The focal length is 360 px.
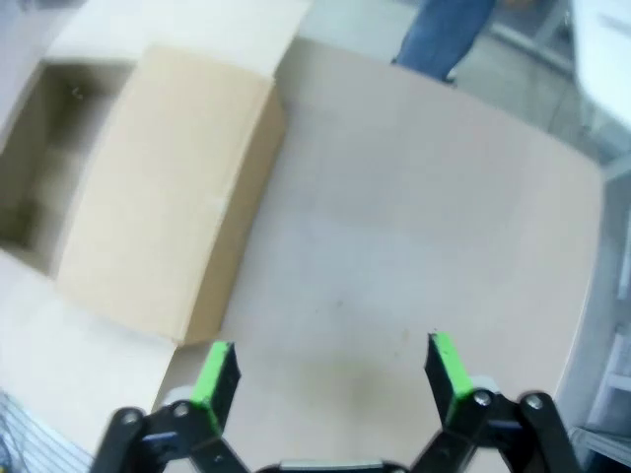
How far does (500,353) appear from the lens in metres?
0.329

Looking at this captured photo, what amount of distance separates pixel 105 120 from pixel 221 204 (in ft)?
0.918

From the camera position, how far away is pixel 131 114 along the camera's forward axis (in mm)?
268

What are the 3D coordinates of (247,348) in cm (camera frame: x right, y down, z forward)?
(-6.8, 11.0, 38.0)

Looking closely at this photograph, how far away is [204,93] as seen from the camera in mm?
280

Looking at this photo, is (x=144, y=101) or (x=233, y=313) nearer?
(x=144, y=101)

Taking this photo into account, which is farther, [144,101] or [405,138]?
[405,138]

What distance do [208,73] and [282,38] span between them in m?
0.108

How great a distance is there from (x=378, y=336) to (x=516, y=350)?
0.151 m

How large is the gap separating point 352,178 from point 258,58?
163 mm

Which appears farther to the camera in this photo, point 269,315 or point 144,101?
point 269,315

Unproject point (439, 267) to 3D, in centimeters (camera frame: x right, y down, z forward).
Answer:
(13.3, 2.0, 35.4)

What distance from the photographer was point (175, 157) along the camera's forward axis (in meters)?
0.273

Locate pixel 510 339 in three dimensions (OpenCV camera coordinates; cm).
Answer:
(20.9, 9.6, 32.9)

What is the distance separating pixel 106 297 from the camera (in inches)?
9.96

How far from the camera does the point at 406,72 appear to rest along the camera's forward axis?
0.392 meters

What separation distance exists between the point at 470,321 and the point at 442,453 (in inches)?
11.62

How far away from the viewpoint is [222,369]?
0.409 feet

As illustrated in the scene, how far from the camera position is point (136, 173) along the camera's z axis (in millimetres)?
266

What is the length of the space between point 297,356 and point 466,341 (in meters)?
0.179

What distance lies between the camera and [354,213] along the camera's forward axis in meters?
0.378
